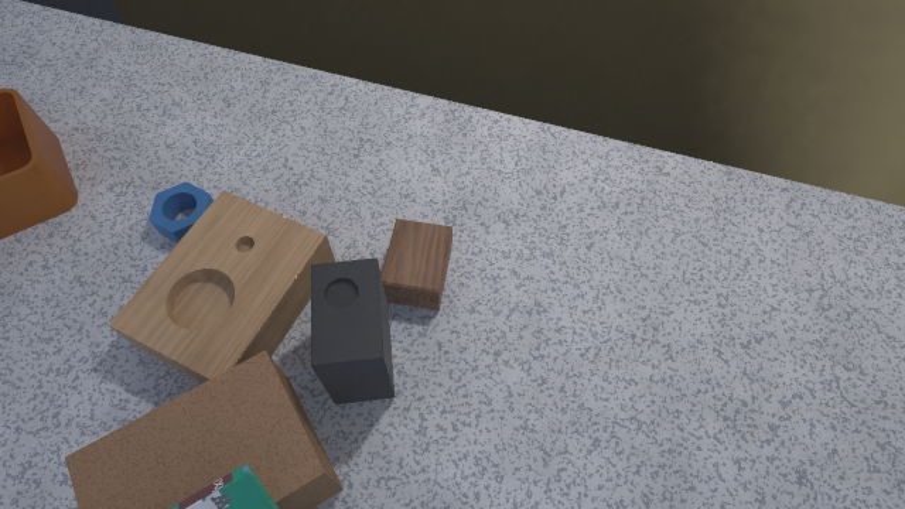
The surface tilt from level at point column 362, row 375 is 90 deg.
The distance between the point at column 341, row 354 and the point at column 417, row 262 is 9.7 cm.
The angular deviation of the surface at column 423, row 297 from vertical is 1 deg.
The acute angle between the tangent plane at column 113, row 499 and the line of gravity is 90 deg.
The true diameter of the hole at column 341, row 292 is 1.9 cm.
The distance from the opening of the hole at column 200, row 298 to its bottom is 1.1 cm.
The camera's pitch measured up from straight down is 30 deg.
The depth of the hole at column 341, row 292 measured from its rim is 0.4 cm.
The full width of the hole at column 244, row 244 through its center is 1.2 cm.
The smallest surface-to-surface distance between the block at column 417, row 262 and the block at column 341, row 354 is 0.5 cm.
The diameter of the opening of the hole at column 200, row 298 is 4.2 cm.
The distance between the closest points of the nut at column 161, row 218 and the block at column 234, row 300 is 0.9 cm.
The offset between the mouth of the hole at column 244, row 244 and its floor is 0.8 cm.
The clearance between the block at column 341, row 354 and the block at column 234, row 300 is 2.1 cm.
